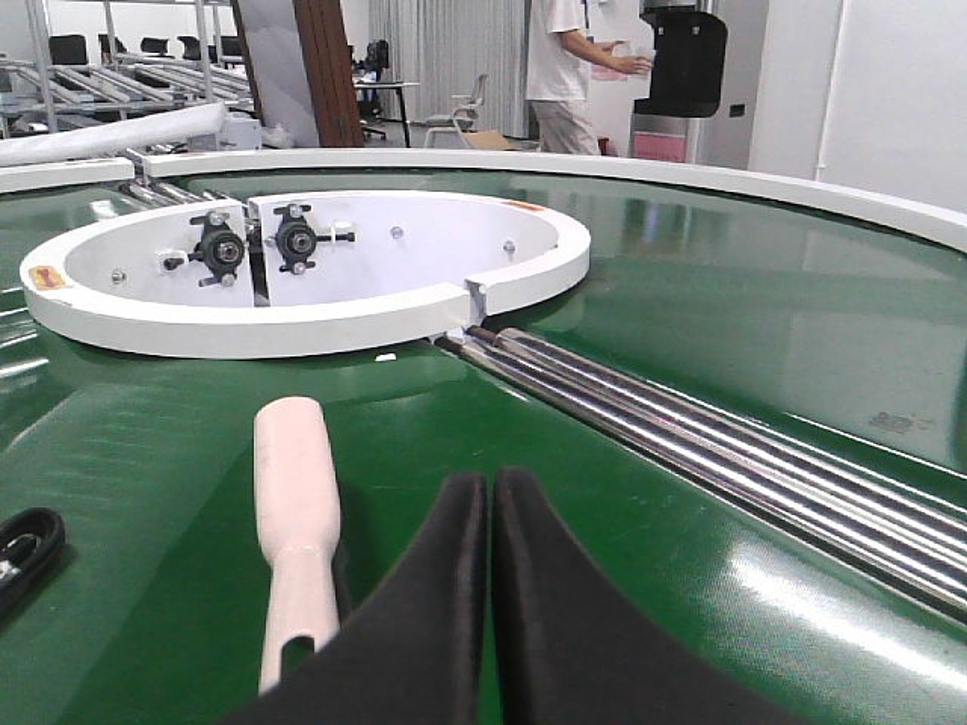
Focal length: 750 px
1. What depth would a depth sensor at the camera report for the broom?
The broom sits about 329 millimetres away.
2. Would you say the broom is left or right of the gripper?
I'd say left.
